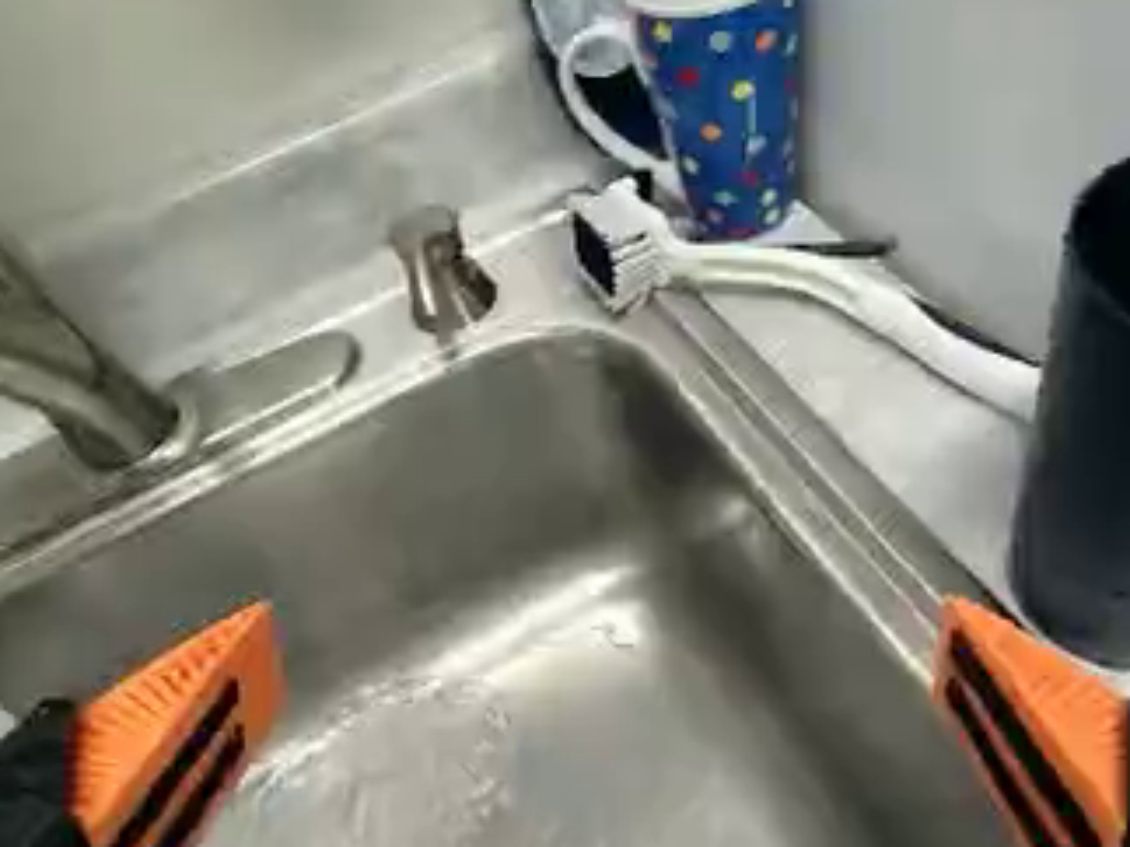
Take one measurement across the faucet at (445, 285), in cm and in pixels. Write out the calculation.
Real size ~ 6.8 cm
Endpoints: (407, 219), (468, 325)
Apparent size = sqrt((468 - 407)**2 + (325 - 219)**2) = 122 px
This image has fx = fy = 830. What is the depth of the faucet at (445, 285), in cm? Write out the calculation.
Distance = focal length * real size / apparent size = 830 * 6.8 / 122 = 46.3 cm
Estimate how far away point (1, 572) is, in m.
0.44
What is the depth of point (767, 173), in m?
0.45
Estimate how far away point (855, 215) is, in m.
0.46
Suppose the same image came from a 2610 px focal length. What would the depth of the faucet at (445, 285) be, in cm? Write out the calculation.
Distance = focal length * real size / apparent size = 2610 * 6.8 / 122 = 145.5 cm
